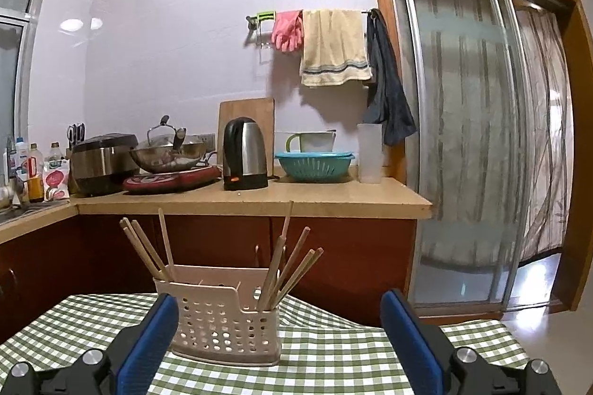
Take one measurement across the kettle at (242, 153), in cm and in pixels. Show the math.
True size ≈ 13.5 cm
Edge pixels: (223, 154), (265, 152)
Size in the image = sqrt((265 - 223)^2 + (154 - 152)^2) = 42 px
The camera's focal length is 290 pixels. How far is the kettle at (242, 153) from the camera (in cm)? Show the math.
Distance from the camera = focal length * true size / size in the image = 290 * 13.5 / 42 = 93.2 cm
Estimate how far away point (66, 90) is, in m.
1.228
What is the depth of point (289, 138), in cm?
103.1
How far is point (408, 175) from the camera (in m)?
1.267
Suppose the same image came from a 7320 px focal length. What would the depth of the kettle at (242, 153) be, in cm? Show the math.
Distance from the camera = focal length * true size / size in the image = 7320 * 13.5 / 42 = 2352.9 cm
